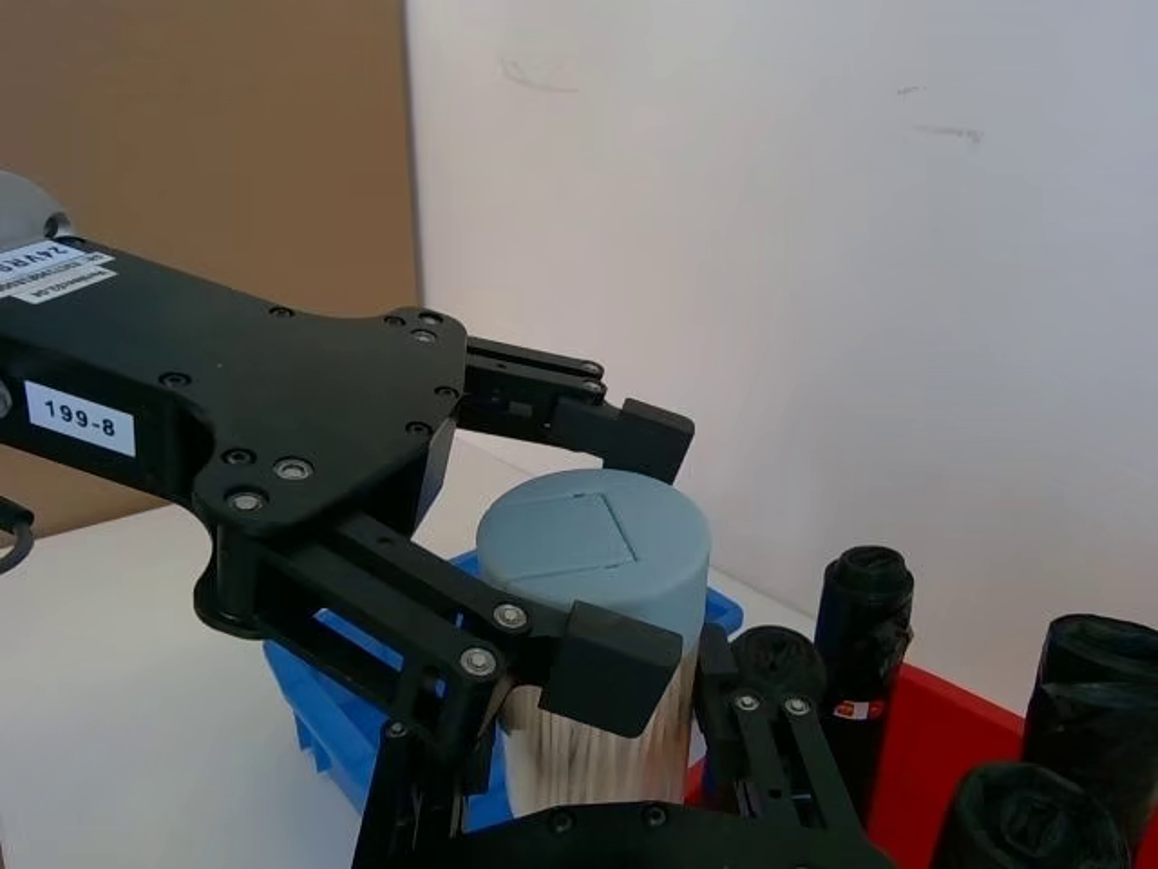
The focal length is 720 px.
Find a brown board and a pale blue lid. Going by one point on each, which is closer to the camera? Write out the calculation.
Brown board: pixel (223, 140), depth ~ 66.8 cm
Pale blue lid: pixel (617, 542), depth ~ 13.8 cm
Compare the depths: 13.8 < 66.8
Closer to the camera: pale blue lid
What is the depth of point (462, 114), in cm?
72.4
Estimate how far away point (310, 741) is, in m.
0.415
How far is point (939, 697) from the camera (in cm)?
38.0
